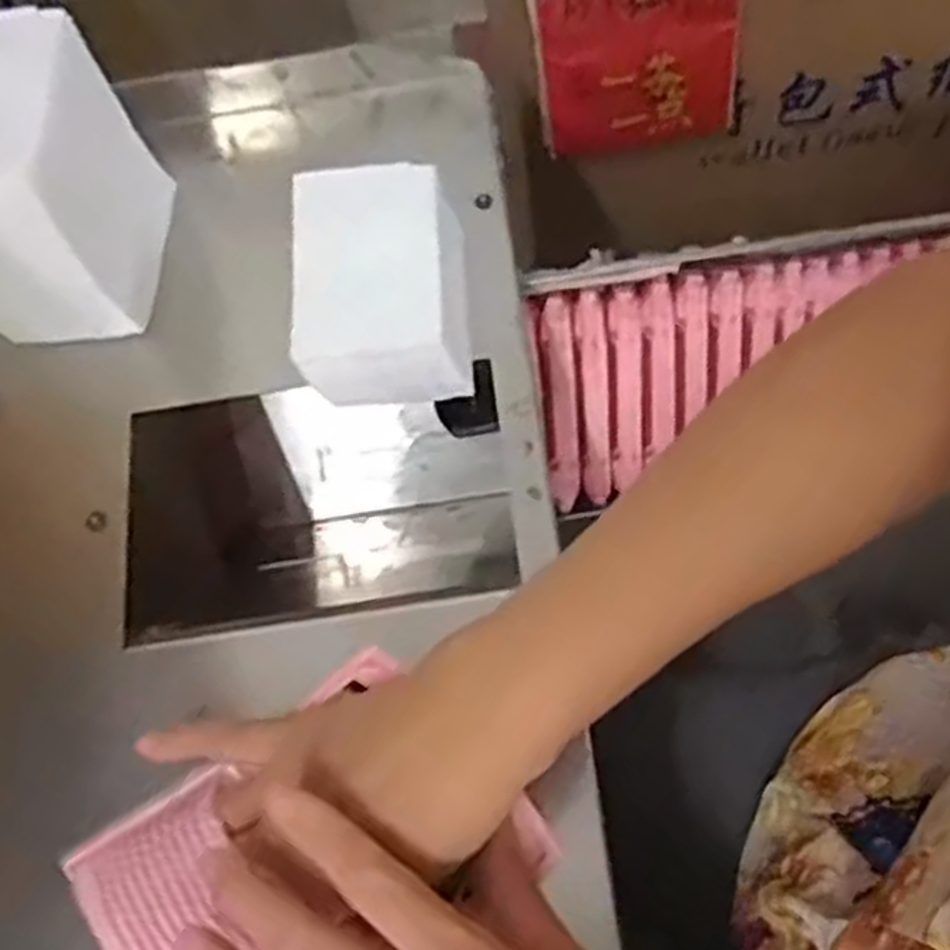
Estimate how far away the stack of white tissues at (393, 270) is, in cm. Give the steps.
Endpoints: (381, 165), (381, 404)
Actual size ≈ 11.2 cm
Size in pixels = 404 - 165 = 239 px
Focal length ≈ 1000 px
Distance from the camera = focal length · actual size / size in pixels = 1000 · 11.2 / 239 = 46.9 cm
